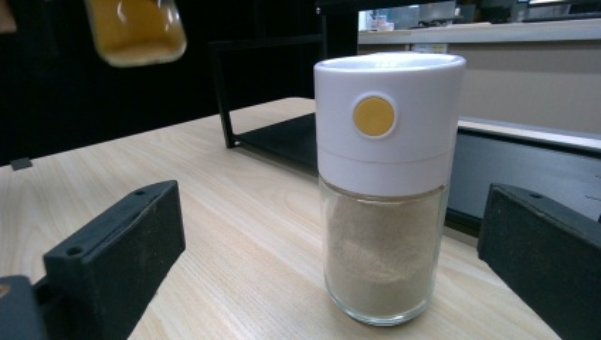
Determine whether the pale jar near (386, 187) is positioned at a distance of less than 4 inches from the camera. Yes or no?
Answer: no
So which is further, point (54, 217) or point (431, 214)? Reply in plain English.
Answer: Out of point (54, 217) and point (431, 214), the one further from the camera is point (54, 217).
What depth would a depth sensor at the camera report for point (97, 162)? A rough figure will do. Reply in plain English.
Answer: Point (97, 162) has a depth from the camera of 17 inches.
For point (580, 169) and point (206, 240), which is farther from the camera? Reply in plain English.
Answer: Measured from the camera, the farther of point (580, 169) and point (206, 240) is point (580, 169).
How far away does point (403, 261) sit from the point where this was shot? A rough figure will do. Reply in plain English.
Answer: The range from the camera to point (403, 261) is 6 inches.
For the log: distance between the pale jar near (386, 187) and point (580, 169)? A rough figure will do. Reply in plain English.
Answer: Point (580, 169) lies at a distance from the pale jar near (386, 187) of about 12 inches.
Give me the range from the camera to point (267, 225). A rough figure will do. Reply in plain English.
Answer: Relative to the camera, point (267, 225) sits at a depth of 10 inches.
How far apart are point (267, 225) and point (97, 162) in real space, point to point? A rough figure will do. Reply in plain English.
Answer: The Euclidean distance from point (267, 225) to point (97, 162) measures 12 inches.
